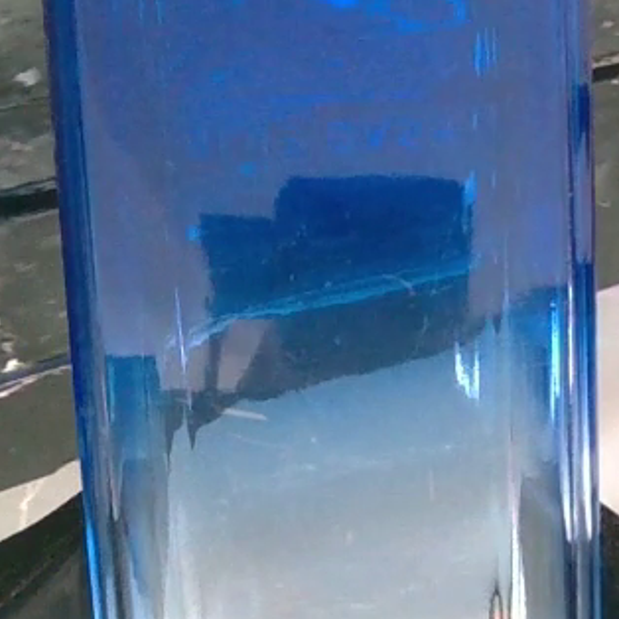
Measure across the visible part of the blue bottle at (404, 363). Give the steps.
Physical span: about 5.6 cm
Edges: (75, 369), (591, 361)
Apparent span = sqrt((591 - 75)^2 + (369 - 361)^2) = 516 px
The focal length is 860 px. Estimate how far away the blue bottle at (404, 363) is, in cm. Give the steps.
Distance from the camera = focal length * physical span / apparent span = 860 * 5.6 / 516 = 9.3 cm
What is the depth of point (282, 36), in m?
0.09
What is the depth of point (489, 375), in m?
0.09
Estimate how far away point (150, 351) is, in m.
0.09
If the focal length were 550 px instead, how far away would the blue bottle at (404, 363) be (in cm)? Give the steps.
Distance from the camera = focal length * physical span / apparent span = 550 * 5.6 / 516 = 6.0 cm
